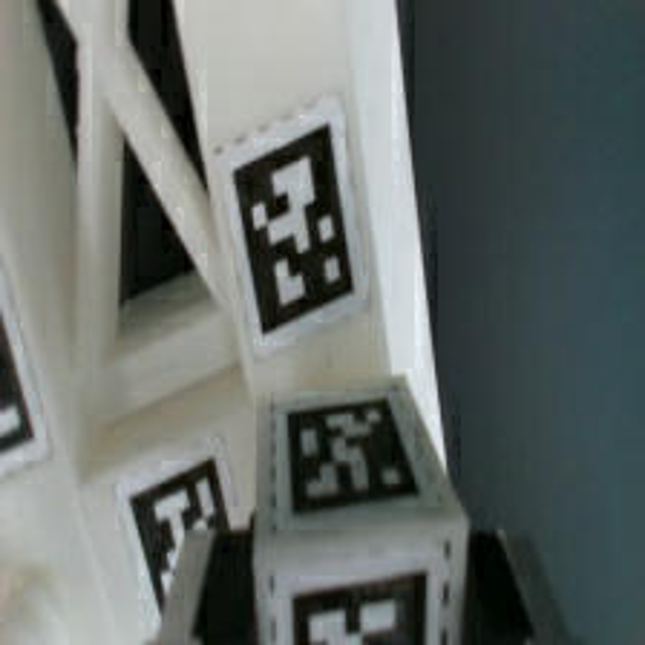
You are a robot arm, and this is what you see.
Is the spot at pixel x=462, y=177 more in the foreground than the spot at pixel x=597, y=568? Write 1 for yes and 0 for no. 1
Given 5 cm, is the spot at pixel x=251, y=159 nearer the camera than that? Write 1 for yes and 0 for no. 0
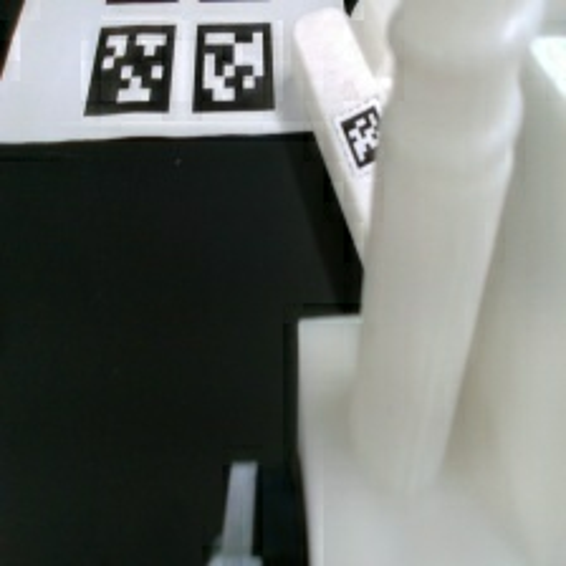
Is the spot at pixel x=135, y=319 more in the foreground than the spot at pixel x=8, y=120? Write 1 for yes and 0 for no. 1
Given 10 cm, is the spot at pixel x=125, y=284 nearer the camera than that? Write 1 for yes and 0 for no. 0
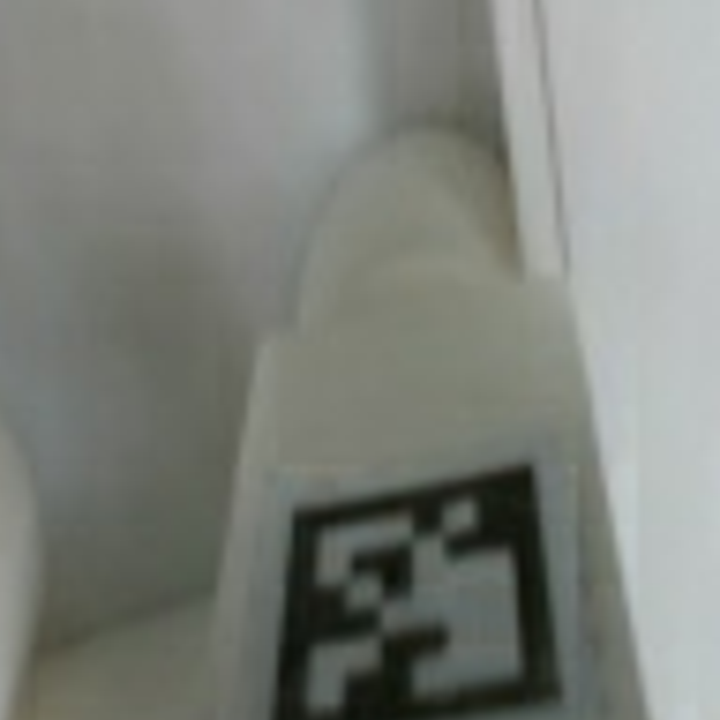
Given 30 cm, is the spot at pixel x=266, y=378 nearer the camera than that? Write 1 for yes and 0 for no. 1
